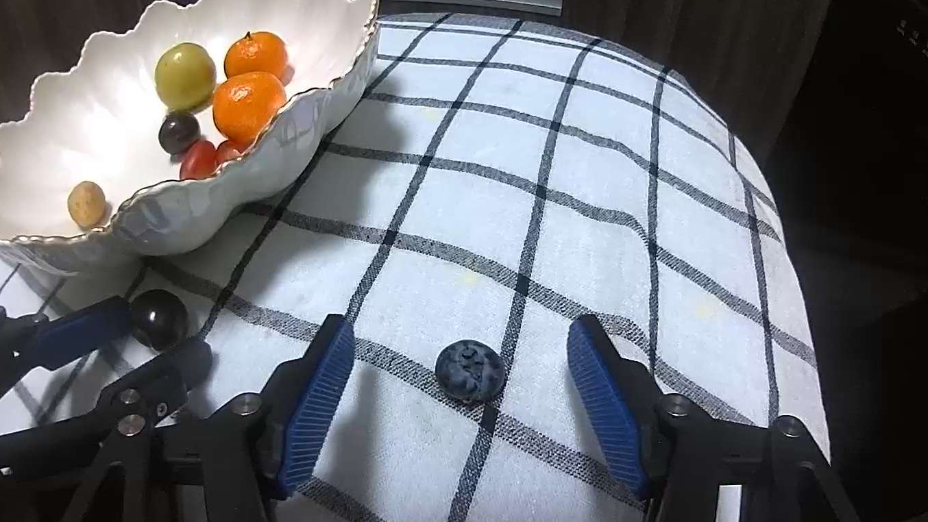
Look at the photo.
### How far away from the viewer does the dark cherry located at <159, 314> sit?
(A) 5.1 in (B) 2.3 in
A

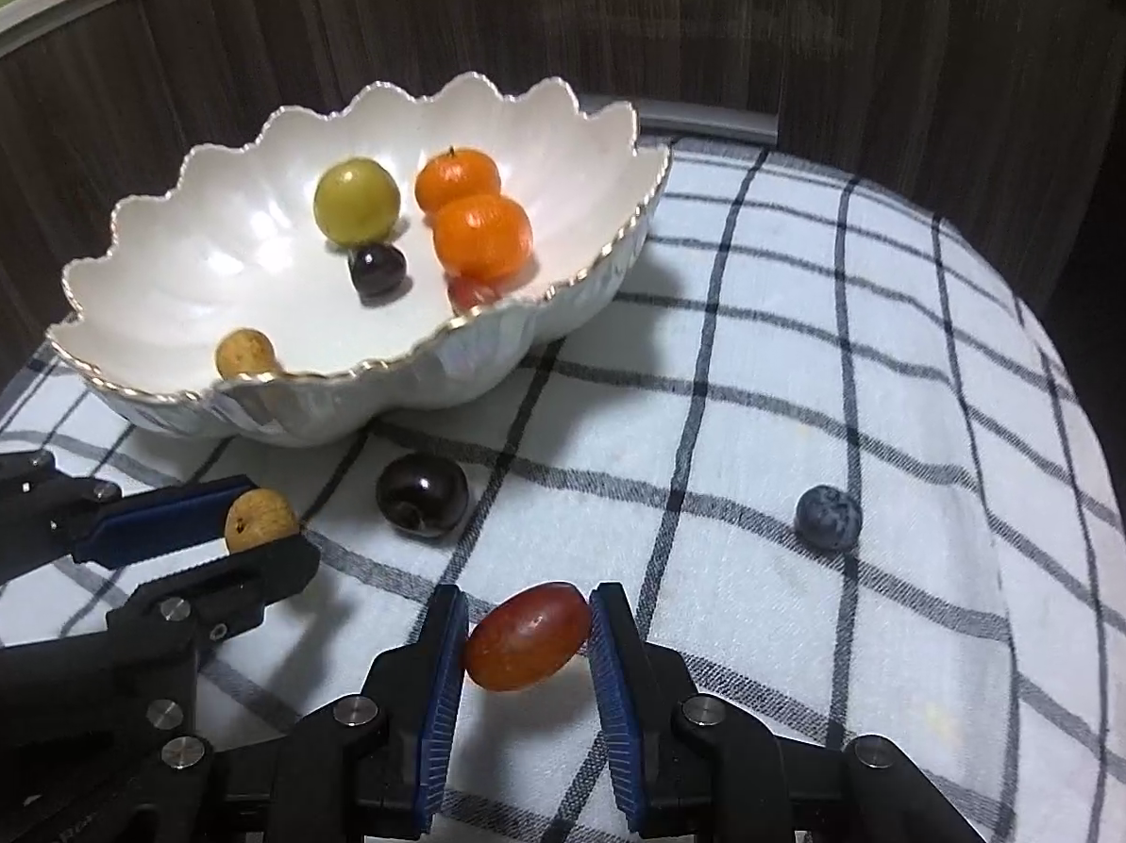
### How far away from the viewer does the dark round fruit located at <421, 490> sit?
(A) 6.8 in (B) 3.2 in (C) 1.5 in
A

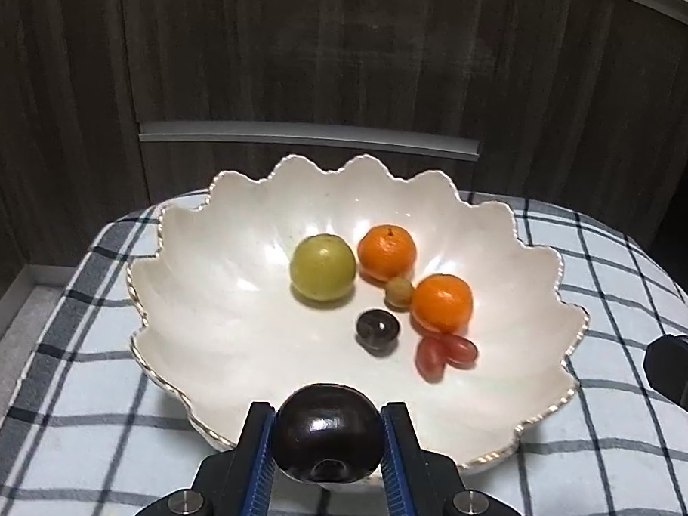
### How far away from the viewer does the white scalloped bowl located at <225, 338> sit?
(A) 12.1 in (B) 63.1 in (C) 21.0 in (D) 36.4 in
A

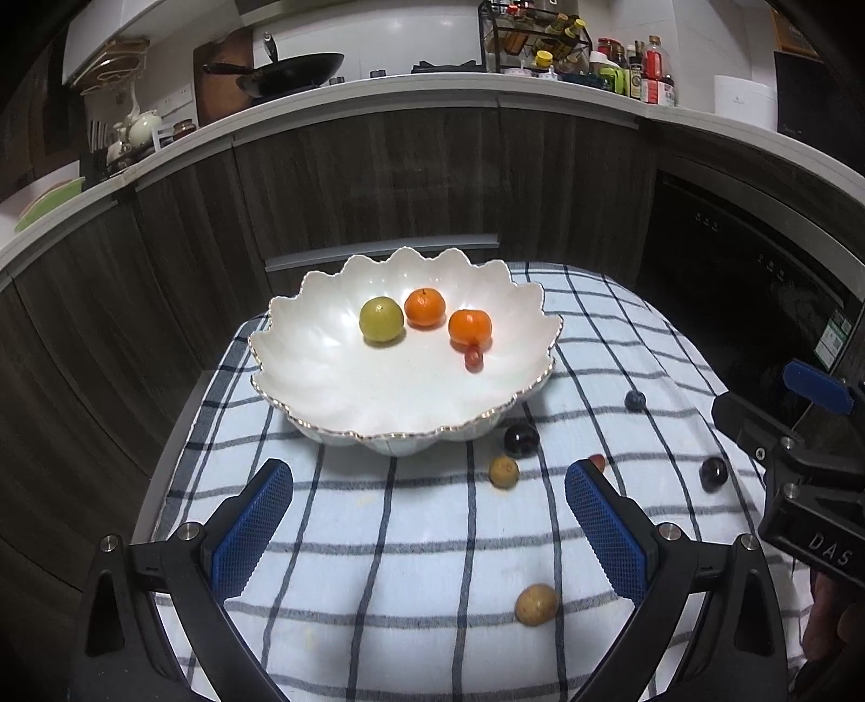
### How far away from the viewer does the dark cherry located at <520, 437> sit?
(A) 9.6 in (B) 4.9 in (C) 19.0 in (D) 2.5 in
A

